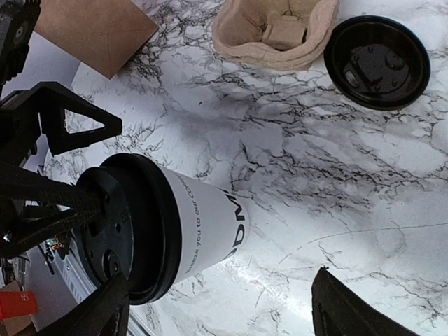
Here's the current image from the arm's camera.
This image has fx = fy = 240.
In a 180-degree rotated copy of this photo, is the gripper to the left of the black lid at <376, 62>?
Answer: no
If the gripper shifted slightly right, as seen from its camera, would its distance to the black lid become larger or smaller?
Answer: smaller
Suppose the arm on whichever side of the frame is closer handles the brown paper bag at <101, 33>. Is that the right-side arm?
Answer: no
